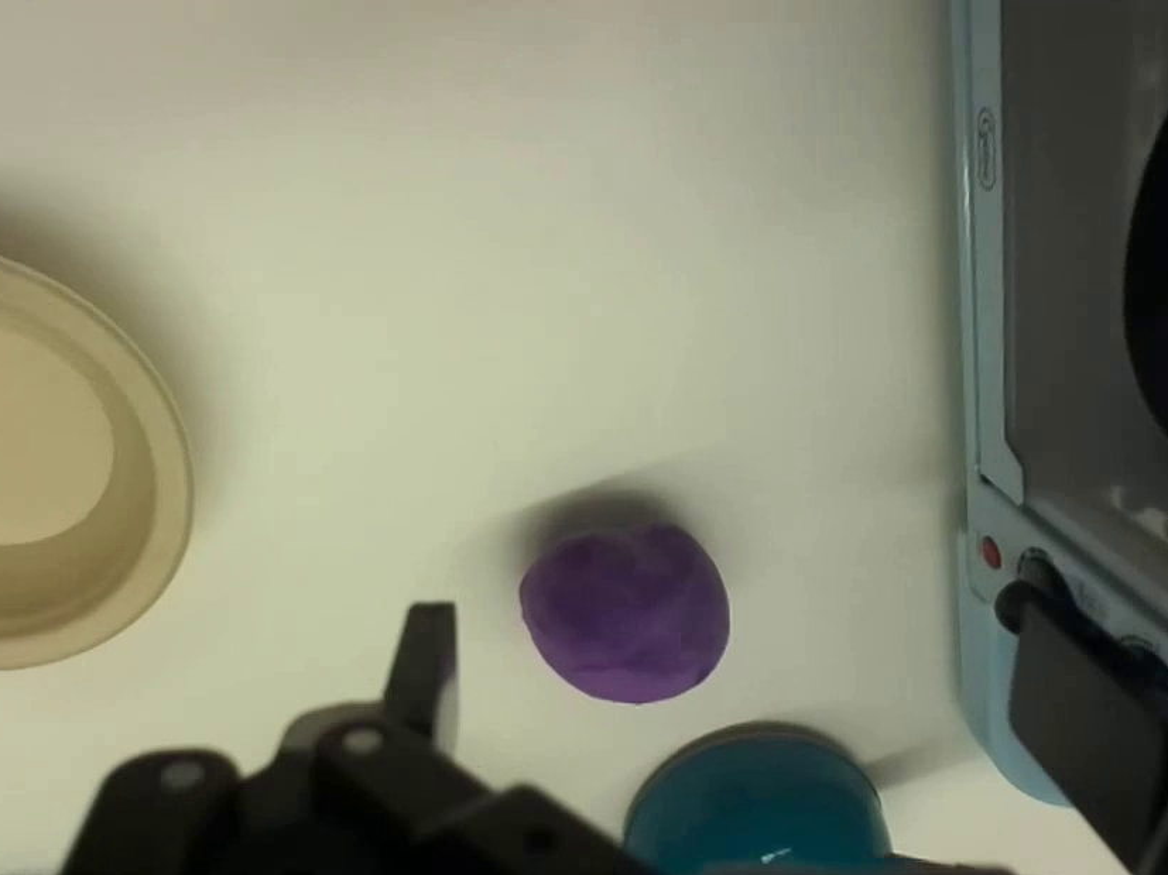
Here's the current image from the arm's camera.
### Could you tell me whether the purple plushy would fit into a gap 10 centimeters wide?
yes

### Please tell me the depth of the purple plushy as seen from the camera. Report lengths in cm.
38.1

